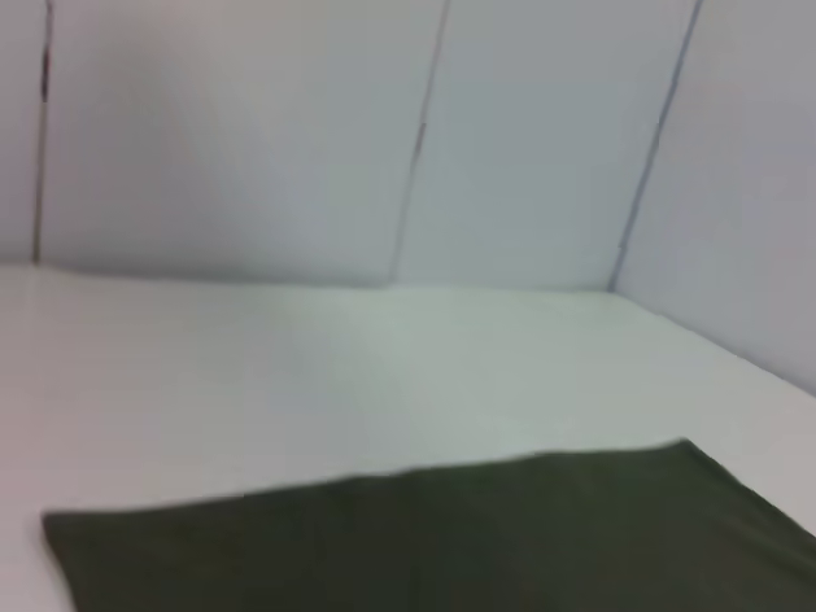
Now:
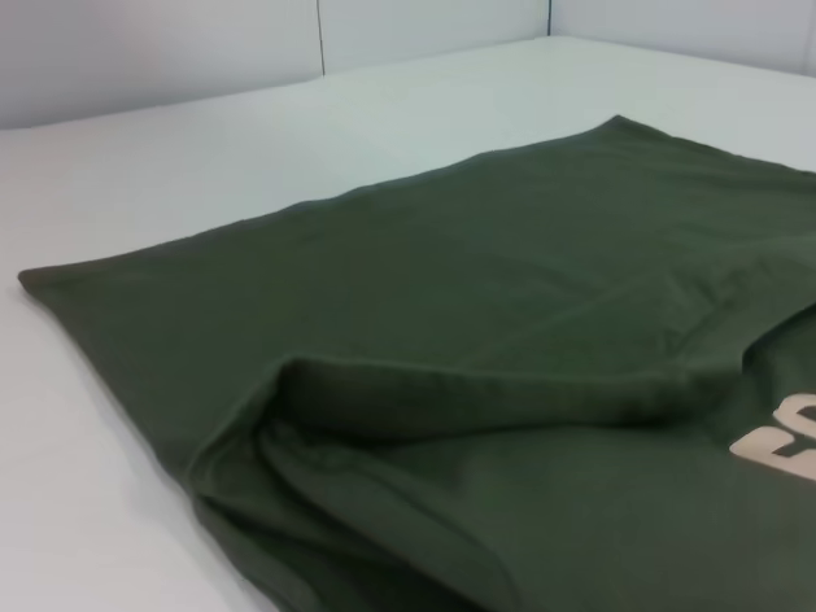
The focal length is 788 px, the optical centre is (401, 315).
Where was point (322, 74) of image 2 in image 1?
[391, 280]
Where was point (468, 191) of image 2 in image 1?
[527, 506]
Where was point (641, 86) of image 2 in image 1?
[706, 392]
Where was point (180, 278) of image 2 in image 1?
[208, 564]
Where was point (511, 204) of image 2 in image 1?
[572, 542]
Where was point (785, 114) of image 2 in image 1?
out of view
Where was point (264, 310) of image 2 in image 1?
out of view
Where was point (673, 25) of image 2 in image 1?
[743, 326]
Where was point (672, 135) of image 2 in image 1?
[740, 479]
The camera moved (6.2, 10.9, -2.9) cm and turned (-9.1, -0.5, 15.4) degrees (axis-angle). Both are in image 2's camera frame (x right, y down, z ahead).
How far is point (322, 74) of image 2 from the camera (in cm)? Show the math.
In image 1: (391, 280)
Lens distortion: small
With the camera's turn undone = (391, 280) rotated by (9.1, 0.5, -15.4) degrees = (372, 157)
Shift in y = 157 - 74 = 83 px
Pixels from centre = 157 - 315 = -158 px
Depth = (focal length · move down - pixels from centre · move ahead) / shift = (788 · 10.9 - (-158) · (-2.9)) / 83 = (8589.2 - 458.2) / 83 = 8131 / 83 = 98.0 cm
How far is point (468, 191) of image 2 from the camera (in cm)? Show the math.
In image 1: (527, 506)
Lens distortion: small
With the camera's turn undone = (527, 506) rotated by (9.1, 0.5, -15.4) degrees = (560, 339)
Shift in y = 339 - 191 = 148 px
Pixels from centre = 339 - 315 = 24 px
Depth = (focal length · move down - pixels from centre · move ahead) / shift = (788 · 10.9 - 24 · (-2.9)) / 148 = (8589.2 - (-69.6)) / 148 = 8658.8 / 148 = 58.5 cm
